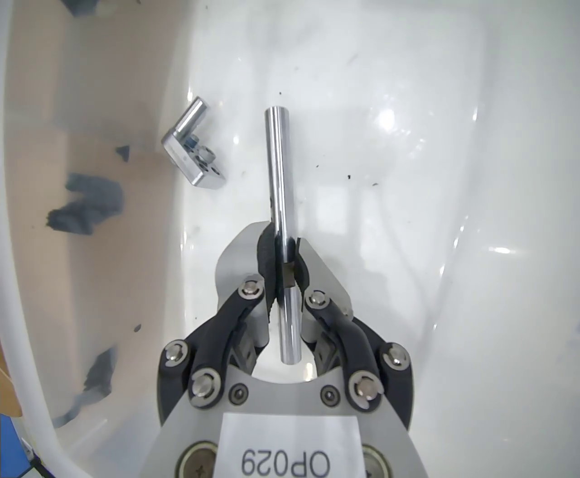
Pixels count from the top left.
Operator: 7 inches: is the point at (360,128) farther than that from the camera? Answer in JSON.
Robot: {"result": false}
Operator: How far is the point at (354,447) from where the picture was taken, in inches? Answer in JSON.
Robot: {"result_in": 1.9}
Operator: What distance is the point at (297,51) from the camera at, in inches? Answer in JSON.
Robot: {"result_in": 4.7}
